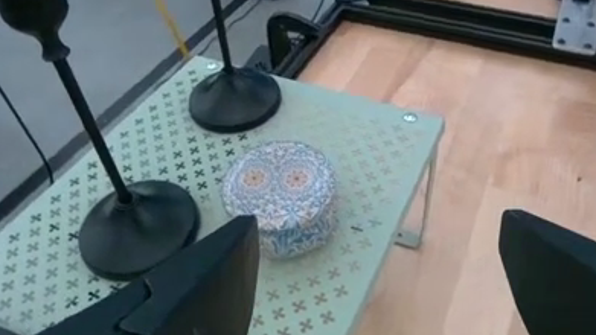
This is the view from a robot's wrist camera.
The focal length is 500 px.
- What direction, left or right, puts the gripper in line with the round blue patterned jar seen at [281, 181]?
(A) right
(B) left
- B
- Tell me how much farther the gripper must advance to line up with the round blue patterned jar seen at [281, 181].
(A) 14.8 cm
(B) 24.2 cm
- A
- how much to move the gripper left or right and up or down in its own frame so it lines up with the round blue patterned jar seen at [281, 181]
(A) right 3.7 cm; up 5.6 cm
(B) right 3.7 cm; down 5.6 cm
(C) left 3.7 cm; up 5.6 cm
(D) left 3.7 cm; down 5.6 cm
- D
